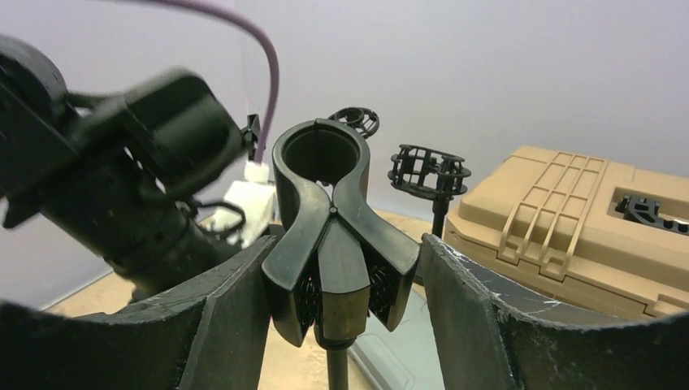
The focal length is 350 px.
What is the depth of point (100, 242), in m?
0.21
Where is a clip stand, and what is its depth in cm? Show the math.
Pixel: (419, 162)
Opposite edges: (393, 167), (452, 198)
Span in the image = √((452 - 393)² + (198 - 167)²) = 67 px
Actual span ≈ 9.1 cm
Distance from the camera = focal length · actual span / span in the image = 350 · 9.1 / 67 = 47.5 cm
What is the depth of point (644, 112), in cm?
51.6
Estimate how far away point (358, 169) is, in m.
0.15
